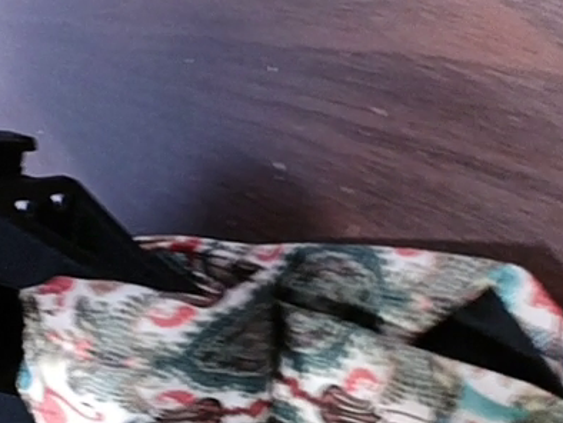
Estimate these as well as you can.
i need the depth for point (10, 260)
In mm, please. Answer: Roughly 111 mm.
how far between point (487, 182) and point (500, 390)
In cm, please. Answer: Roughly 4.3 cm.
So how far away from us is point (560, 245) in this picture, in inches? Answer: Roughly 3.4 in.
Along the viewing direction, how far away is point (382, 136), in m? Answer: Roughly 0.116 m.
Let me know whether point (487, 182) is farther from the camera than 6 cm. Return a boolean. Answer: True
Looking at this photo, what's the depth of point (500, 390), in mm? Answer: Roughly 78 mm.
